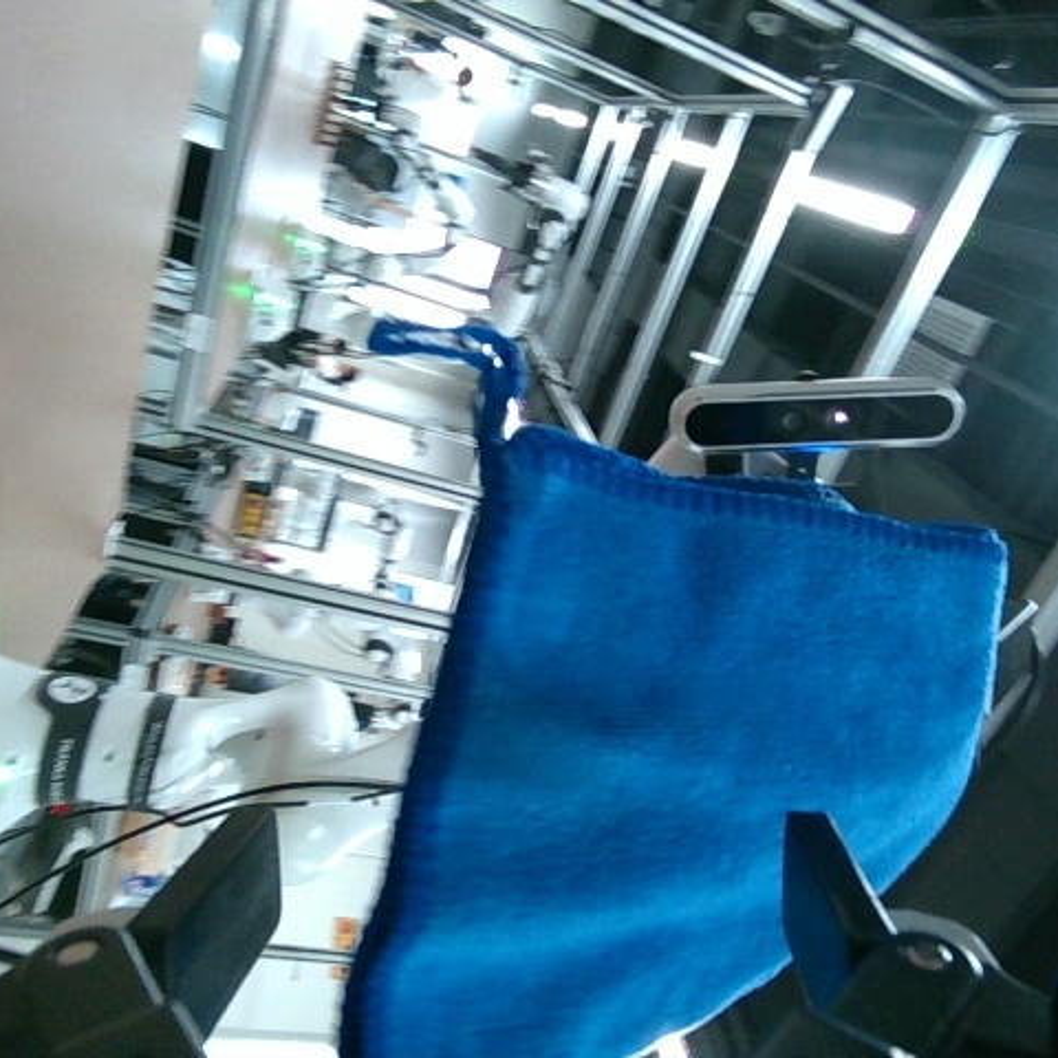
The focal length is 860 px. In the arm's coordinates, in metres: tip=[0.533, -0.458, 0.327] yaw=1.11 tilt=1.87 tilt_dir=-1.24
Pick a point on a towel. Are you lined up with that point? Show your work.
Towel: pixel (691, 730)
Spot straight below the gripper: left of the picture
Gap right in the picture ≈ 0.031 m
Gap up in the picture ≈ -0.017 m
Picture right, in the arm's axes = (cos(yaw), sin(yaw)) = (cos(1.11), sin(1.11)) = (0.445, 0.896)
Picture up, in the arm's axes = (-sin(yaw), cos(yaw)) = (-0.896, 0.445)
Move = gap right · picture right + gap up · picture up = 0.031 · (0.445, 0.896) + (-0.017) · (-0.896, 0.445) = (0.029, 0.020) m
New position = tip + move = (0.533, -0.458) + (0.029, 0.020) = (0.562, -0.438) m
Length of the move = √(0.029² + 0.020²) = 0.035 m
Lined up (within 0.02 m)? 0.035 ≥ 0.02, so no
